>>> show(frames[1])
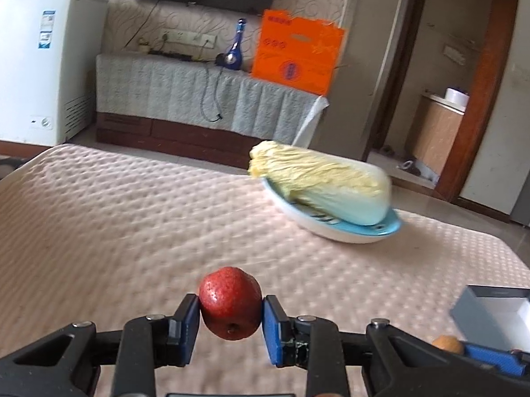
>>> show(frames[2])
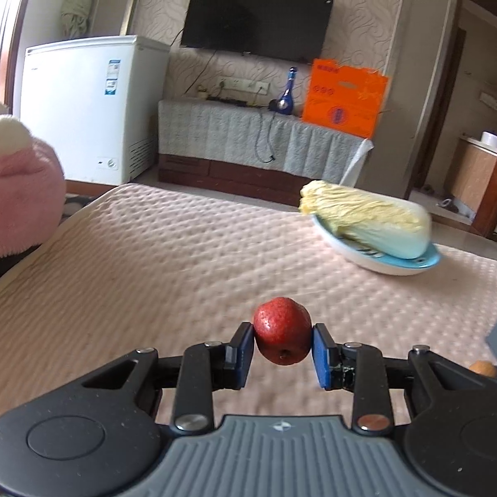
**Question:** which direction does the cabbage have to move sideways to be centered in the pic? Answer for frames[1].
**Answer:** left

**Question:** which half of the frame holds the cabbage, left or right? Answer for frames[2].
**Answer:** right

